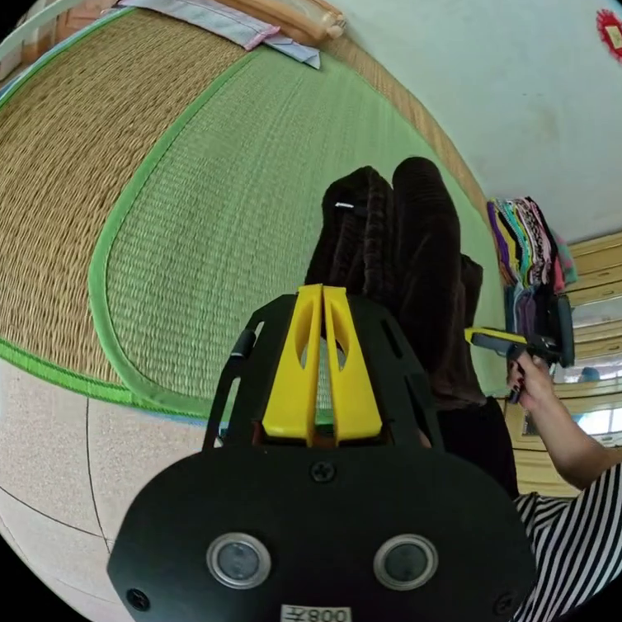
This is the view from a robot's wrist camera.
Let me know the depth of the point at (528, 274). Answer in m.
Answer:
0.818 meters
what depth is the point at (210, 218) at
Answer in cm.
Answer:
20.1 centimeters
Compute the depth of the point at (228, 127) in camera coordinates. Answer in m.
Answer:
0.216 meters
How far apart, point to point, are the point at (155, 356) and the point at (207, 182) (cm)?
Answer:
17.2 centimeters
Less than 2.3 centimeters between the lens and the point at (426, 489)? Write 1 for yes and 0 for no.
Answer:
0
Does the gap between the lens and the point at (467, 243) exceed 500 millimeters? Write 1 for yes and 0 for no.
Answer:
1
